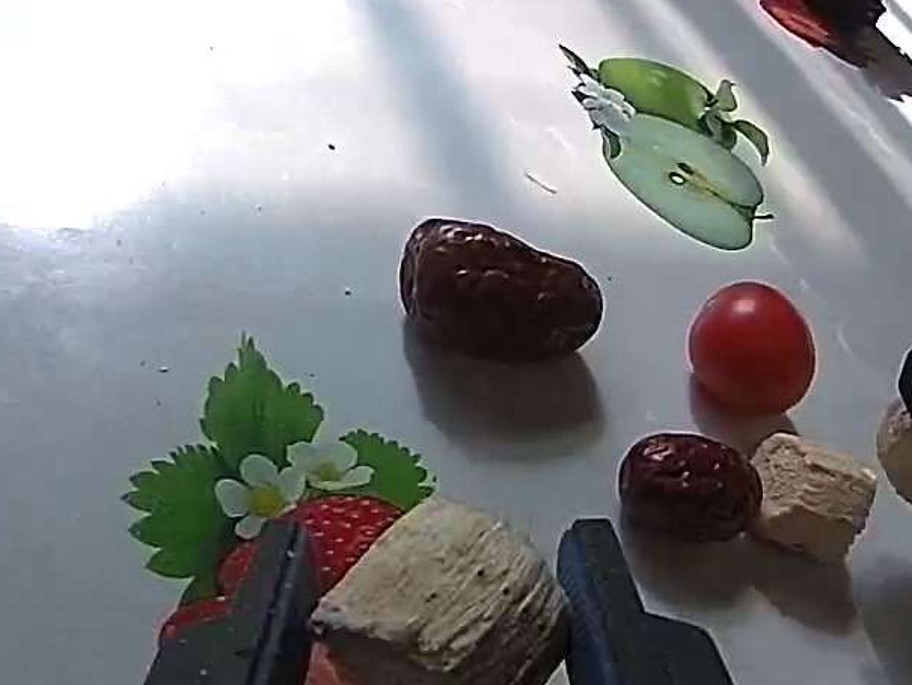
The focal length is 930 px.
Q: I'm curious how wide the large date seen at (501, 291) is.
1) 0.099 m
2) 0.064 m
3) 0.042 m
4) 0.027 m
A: 4) 0.027 m
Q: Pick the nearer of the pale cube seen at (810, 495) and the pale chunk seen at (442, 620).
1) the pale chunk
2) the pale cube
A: 1) the pale chunk
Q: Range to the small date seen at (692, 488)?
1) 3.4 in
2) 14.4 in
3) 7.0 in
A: 3) 7.0 in
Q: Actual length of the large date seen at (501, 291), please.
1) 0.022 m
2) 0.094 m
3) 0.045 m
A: 3) 0.045 m
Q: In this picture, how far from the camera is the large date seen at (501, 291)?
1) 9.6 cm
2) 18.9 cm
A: 2) 18.9 cm
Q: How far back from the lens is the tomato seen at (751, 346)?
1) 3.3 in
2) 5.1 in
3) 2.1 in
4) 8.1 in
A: 4) 8.1 in
